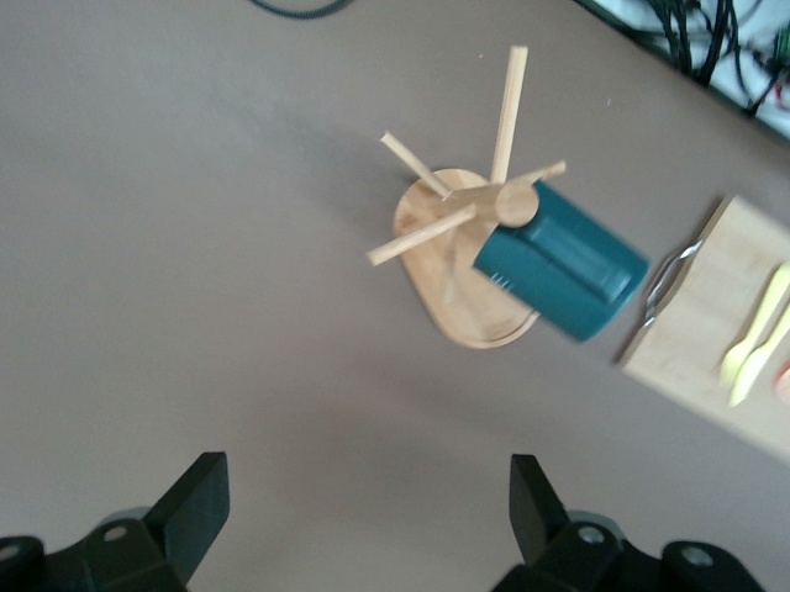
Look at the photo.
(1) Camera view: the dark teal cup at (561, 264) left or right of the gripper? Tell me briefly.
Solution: From what I can see, right.
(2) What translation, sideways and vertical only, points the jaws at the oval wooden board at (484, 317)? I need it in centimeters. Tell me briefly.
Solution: Just 11.1 cm to the right and 0.7 cm up.
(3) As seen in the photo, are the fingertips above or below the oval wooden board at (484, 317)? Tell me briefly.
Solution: The fingertips appear below the oval wooden board at (484, 317) in the photo.
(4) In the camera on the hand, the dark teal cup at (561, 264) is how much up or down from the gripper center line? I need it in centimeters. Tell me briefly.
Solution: I'd say 7.3 cm up.
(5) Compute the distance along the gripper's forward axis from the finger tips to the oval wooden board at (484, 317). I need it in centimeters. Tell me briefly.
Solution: Still 40.5 cm.
